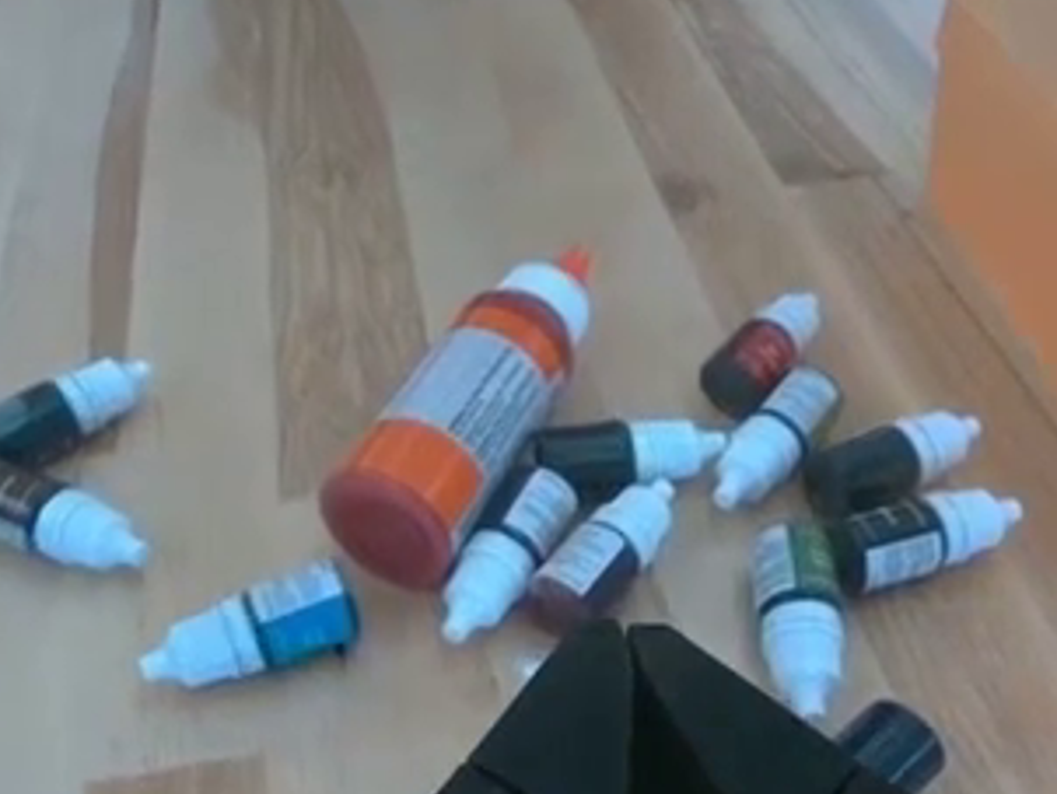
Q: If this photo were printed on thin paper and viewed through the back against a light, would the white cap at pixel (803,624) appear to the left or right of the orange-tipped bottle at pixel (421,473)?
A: left
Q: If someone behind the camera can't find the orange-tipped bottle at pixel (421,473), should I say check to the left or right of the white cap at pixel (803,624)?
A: left
